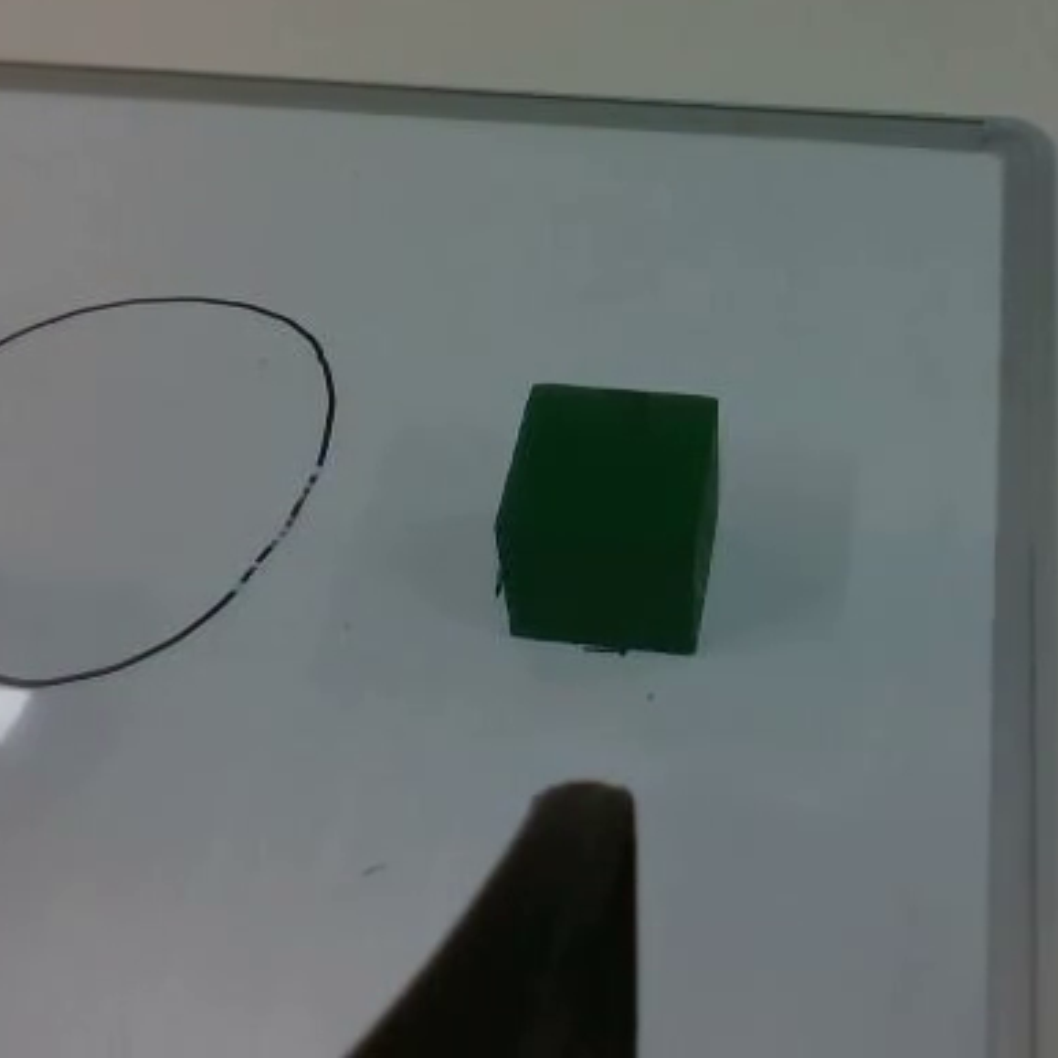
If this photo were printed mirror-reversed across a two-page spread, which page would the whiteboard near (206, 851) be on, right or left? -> right
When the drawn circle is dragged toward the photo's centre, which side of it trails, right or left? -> left
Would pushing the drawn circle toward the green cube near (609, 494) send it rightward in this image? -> yes
